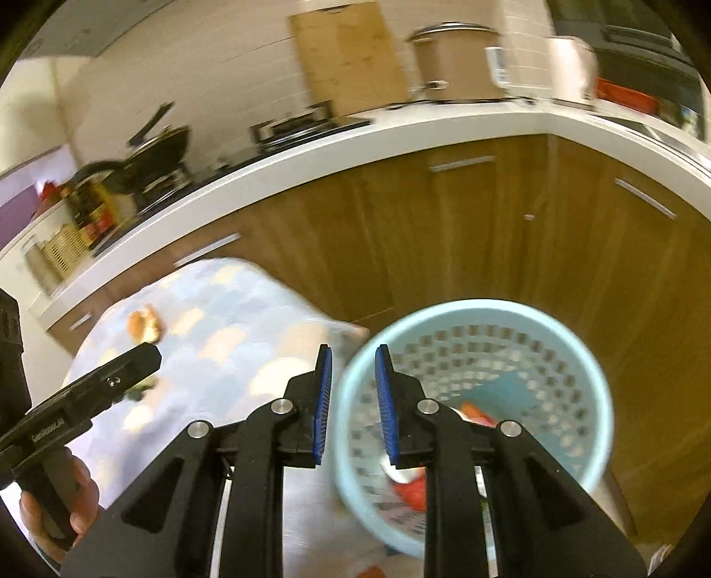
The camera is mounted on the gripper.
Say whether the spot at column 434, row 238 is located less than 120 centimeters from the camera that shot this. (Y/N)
Y

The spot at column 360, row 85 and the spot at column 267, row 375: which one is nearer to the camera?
spot at column 267, row 375

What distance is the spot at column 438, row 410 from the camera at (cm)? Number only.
7.4

